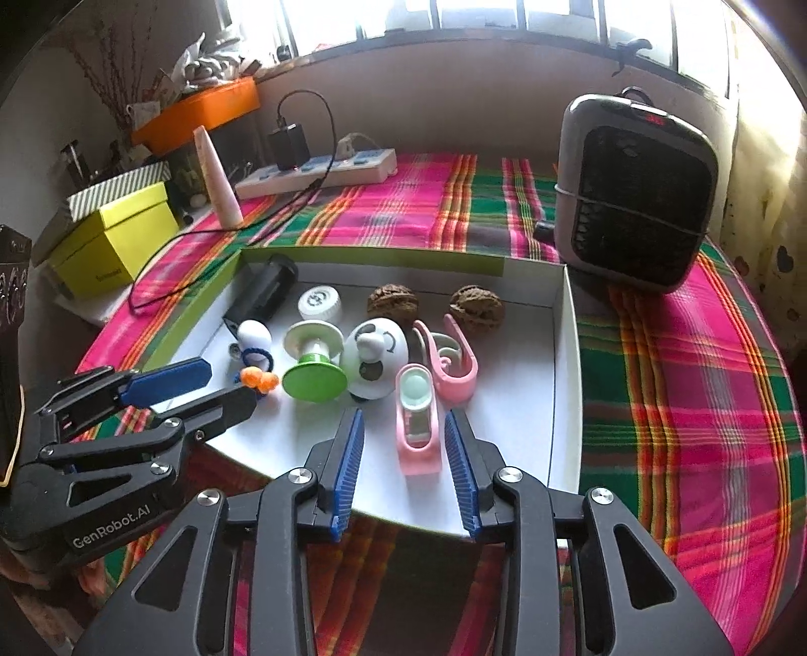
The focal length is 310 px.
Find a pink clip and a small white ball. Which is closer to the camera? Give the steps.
Pink clip: at (416, 399), depth ≈ 13.2 cm
Small white ball: at (253, 335), depth ≈ 17.1 cm
Compare the depths: 13.2 < 17.1
Answer: pink clip
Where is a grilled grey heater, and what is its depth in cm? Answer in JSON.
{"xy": [637, 174], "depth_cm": 12.5}
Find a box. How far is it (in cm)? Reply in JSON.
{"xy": [147, 224], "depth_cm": 33.4}
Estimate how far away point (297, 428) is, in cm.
15.3
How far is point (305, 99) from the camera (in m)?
0.43
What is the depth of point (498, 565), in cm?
9.9
